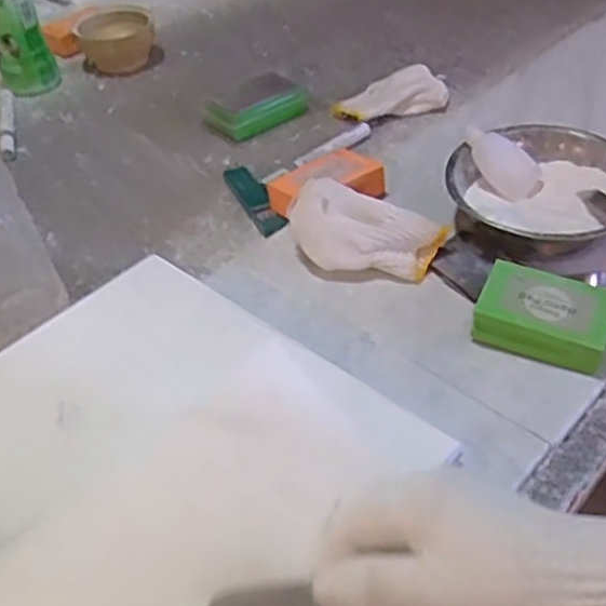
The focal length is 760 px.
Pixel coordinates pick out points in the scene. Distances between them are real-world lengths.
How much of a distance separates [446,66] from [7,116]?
0.504 meters

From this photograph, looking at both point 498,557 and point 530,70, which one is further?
point 530,70

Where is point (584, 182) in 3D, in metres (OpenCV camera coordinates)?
(0.250, -0.107, 0.658)

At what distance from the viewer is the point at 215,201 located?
28.70 inches

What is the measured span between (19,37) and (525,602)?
80.6 centimetres

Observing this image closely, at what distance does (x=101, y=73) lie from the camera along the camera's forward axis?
95.0cm

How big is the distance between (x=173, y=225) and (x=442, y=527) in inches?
17.29

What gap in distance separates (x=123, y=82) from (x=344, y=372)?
56.1 centimetres

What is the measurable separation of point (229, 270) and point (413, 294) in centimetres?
15.7

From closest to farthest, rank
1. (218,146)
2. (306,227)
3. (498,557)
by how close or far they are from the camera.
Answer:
(498,557)
(306,227)
(218,146)

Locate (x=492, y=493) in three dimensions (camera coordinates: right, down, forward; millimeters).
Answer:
(92, 93, 372)

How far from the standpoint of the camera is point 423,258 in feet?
2.002

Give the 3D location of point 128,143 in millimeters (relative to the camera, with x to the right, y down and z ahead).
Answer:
(-187, -172, 824)

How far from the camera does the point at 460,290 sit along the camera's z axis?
1.943 ft

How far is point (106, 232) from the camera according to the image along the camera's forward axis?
71.6 centimetres

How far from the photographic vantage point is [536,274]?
555 millimetres

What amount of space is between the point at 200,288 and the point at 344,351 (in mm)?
120

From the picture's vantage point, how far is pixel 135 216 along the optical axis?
73.1 centimetres

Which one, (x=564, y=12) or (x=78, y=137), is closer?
(x=78, y=137)

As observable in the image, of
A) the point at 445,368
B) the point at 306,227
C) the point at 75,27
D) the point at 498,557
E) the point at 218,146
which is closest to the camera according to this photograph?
the point at 498,557

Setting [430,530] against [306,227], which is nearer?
[430,530]

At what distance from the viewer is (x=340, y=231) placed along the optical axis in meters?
0.611

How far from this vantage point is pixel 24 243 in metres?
0.569
